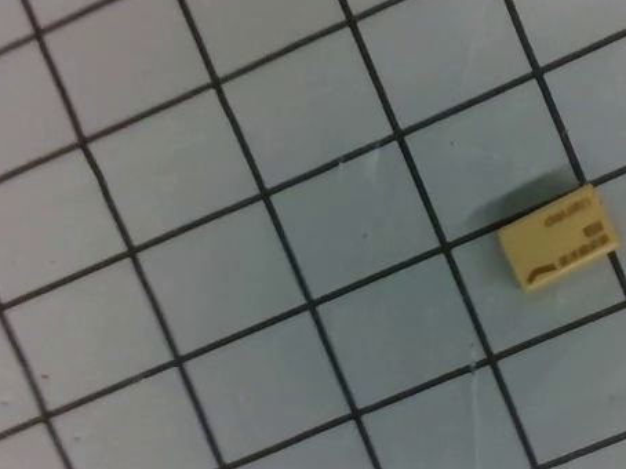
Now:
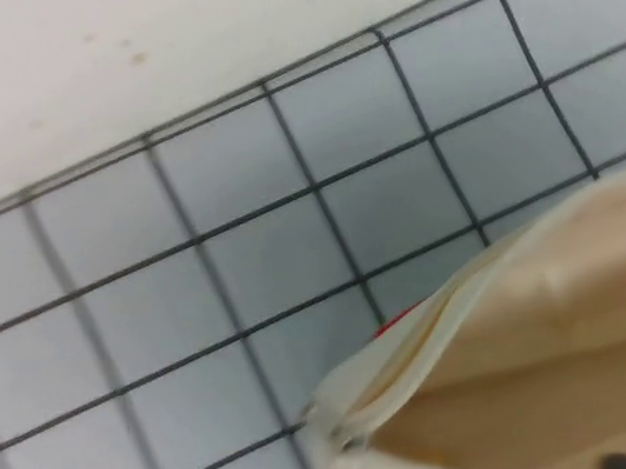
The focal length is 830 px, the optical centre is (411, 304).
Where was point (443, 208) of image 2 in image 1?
out of view
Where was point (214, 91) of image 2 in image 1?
out of view
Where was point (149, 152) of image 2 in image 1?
out of view
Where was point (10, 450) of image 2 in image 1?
out of view
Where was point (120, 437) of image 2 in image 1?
out of view
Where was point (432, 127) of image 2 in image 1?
out of view
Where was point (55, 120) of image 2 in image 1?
out of view
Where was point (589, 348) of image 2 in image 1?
out of view
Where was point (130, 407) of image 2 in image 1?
out of view
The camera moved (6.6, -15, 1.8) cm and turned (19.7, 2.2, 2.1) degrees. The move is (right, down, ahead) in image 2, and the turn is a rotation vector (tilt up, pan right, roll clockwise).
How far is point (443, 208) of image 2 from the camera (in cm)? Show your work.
In image 1: out of view, so can't triangulate
Depth by eye ≈ 33.1 cm
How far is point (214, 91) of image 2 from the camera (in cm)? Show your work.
In image 1: out of view, so can't triangulate
Depth by eye ≈ 31.7 cm
